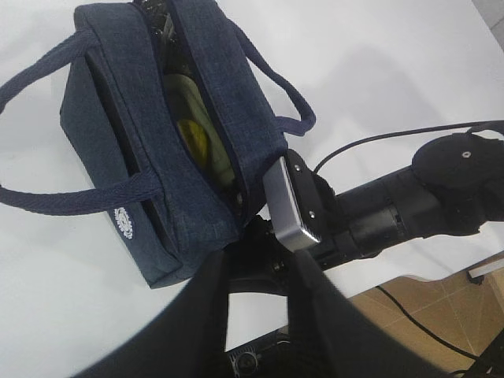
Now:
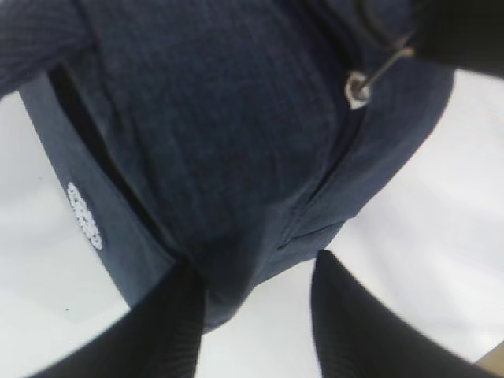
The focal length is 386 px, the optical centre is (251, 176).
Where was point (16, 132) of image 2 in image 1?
[49, 130]
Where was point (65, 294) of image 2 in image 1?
[69, 229]
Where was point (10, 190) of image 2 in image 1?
[42, 164]
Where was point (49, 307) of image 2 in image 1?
[59, 235]
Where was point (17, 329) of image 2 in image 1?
[38, 245]
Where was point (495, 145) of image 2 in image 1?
[378, 169]
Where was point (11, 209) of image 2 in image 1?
[41, 175]
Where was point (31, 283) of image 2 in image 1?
[50, 220]
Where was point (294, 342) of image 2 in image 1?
hidden
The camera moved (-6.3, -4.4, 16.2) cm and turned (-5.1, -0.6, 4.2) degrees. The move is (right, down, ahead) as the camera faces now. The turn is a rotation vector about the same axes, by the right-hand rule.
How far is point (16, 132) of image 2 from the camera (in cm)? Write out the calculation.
Same point in image 1: (49, 130)
Lens distortion: small
Without the rotation = (49, 130) rotated by (5.1, 0.6, -4.2) degrees = (47, 110)
Shift in x = 47 - 16 = 31 px
Pixels from centre = 47 - 251 = -204 px
Depth = (focal length · move right - pixels from centre · move ahead) / shift = (386 · (-6.3) - (-204) · 16.2) / 31 = (-2431.8 - (-3304.8)) / 31 = 873 / 31 = 28.2 cm
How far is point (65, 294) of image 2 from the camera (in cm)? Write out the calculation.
Same point in image 1: (69, 229)
Lens distortion: small
Without the rotation = (69, 229) rotated by (5.1, 0.6, -4.2) degrees = (79, 207)
Shift in y = 207 - 294 = -87 px
Pixels from centre = 207 - 176 = 31 px
Depth = (focal length · move down - pixels from centre · move ahead) / shift = (386 · (-4.4) - 31 · 16.2) / (-87) = (-1698.4 - 502.2) / (-87) = -2200.6 / (-87) = 25.3 cm
